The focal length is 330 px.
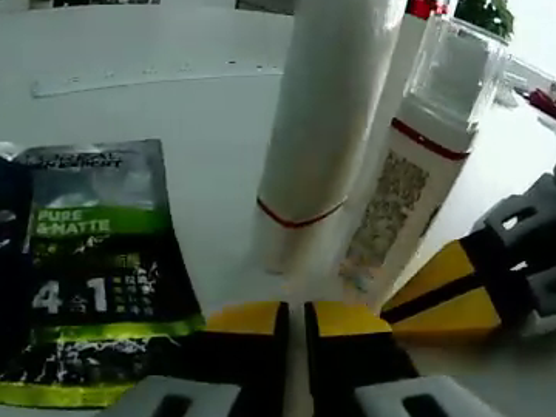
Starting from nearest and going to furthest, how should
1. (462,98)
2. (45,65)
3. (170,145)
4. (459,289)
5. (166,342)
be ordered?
(462,98) → (166,342) → (459,289) → (170,145) → (45,65)

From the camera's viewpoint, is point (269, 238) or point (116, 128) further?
point (116, 128)

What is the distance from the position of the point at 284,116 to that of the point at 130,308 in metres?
0.093

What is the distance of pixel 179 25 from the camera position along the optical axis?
0.519 m

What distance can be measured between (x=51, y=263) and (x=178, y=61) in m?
0.307

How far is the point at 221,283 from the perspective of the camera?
0.137m

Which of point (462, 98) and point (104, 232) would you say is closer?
point (462, 98)

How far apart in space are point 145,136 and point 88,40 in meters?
0.298

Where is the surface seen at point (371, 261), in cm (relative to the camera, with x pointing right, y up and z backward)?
(3.8, -2.3, -13.1)

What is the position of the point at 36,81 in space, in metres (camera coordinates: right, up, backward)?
(-0.246, 0.113, -0.241)

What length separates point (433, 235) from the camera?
19.1 cm

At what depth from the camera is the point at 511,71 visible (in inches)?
63.02

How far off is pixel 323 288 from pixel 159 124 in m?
0.168

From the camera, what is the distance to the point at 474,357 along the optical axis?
122 mm

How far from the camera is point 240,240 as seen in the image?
0.159 m

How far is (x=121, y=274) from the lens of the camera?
12.4cm

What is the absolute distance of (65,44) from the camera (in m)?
0.341

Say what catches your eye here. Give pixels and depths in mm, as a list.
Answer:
- dark sachet [70, 269]: 117 mm
- tall white tube [340, 30]: 82 mm
- white pump bottle [414, 169]: 102 mm
